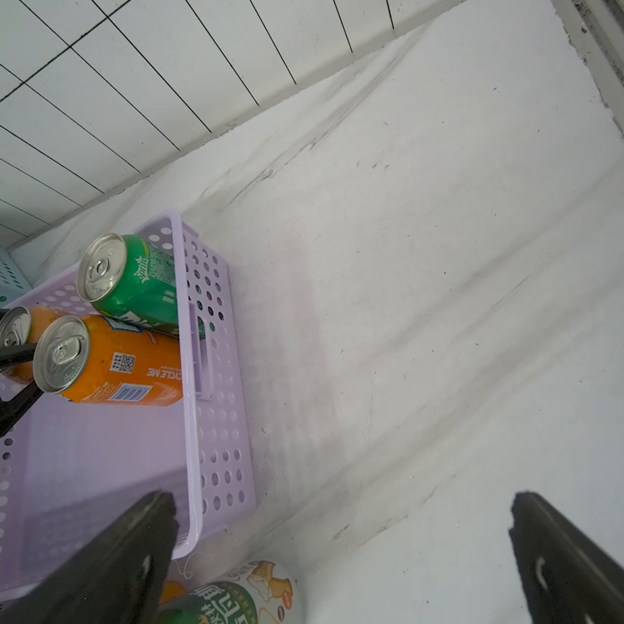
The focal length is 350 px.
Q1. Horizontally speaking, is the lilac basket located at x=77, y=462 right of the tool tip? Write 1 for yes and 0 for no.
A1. 0

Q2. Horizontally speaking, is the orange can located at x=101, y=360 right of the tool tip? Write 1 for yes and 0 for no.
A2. 0

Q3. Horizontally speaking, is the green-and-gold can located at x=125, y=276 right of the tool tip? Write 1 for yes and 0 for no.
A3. 0

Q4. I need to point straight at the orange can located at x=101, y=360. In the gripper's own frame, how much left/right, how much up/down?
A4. left: 19.0 cm, down: 6.5 cm

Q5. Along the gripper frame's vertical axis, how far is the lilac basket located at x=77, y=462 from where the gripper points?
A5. down: 22.2 cm

